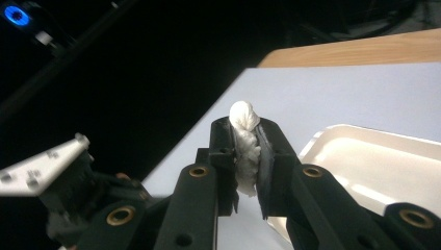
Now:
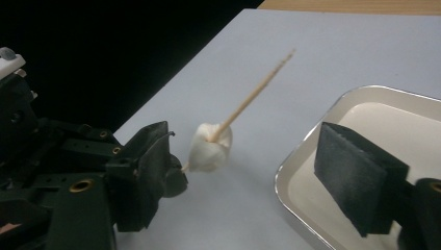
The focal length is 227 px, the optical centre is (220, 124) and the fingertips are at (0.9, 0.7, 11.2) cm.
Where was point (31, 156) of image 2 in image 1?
[91, 201]
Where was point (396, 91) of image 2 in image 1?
[356, 127]
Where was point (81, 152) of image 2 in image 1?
[120, 197]
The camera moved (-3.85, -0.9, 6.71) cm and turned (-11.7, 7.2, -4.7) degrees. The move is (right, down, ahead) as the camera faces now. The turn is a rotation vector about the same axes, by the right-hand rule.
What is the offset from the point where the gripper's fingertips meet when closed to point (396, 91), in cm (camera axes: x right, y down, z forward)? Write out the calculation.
Match in image 1: (356, 127)
Lens distortion: small
With the camera's turn undone = (356, 127) rotated by (11.7, -7.2, 4.7) degrees = (322, 91)
Parallax in x = 322 - 396 = -74 px
Pixels from centre = 322 - 220 = 102 px
Depth = (focal length × move right - pixels from centre × move ahead) / parallax = (227 × (-3.85) - 102 × 6.71) / (-74) = (-873.95 - 684.42) / (-74) = -1558.37 / (-74) = 21.1 cm
Right of the camera ≈ 16.6 cm
Down from the camera ≈ -3.2 cm
Offset = (right, down, depth) - fingertips = (16.6, -3.2, 21.1) - (0.9, 0.7, 11.2) = (15.7, -3.9, 9.9) cm
If I closed now, would that point be between the fingertips? no
